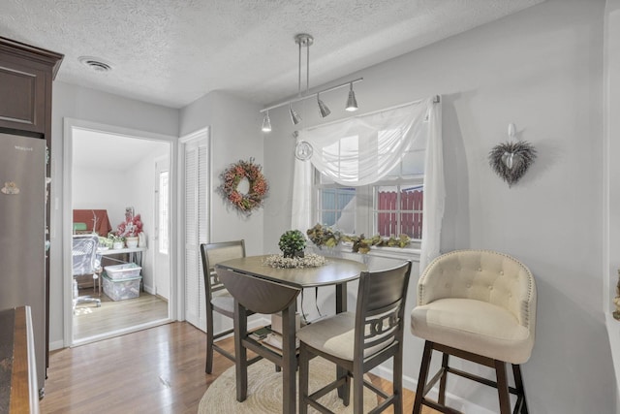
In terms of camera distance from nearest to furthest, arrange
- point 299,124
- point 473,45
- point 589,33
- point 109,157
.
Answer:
point 589,33
point 473,45
point 299,124
point 109,157

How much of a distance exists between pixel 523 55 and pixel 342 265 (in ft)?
5.83

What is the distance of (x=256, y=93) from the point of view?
3479 mm

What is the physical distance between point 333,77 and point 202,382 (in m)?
2.83

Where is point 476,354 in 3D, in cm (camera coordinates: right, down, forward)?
(85, 76, 167)

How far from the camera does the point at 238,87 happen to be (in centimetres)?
331

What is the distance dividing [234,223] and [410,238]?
74.8 inches

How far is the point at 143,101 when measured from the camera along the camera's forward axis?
362 cm

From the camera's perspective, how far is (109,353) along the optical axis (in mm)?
3012

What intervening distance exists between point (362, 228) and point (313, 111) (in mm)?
1281

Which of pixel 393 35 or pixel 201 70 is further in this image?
pixel 201 70

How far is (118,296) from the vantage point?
15.4 feet

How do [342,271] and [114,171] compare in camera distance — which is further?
[114,171]

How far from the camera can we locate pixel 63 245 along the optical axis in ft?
10.1

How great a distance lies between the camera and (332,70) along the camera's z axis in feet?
9.46

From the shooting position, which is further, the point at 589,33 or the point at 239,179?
the point at 239,179

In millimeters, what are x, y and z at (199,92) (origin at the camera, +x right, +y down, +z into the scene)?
(-1173, -1209, 3426)

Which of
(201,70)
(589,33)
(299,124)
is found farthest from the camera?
(299,124)

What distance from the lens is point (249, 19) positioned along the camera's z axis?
210 cm

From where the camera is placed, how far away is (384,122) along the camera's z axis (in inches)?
103

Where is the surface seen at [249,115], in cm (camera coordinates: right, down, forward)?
(-69, -104, 370)

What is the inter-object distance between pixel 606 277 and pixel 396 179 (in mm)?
1423

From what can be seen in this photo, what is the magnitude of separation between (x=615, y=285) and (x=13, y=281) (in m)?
3.49
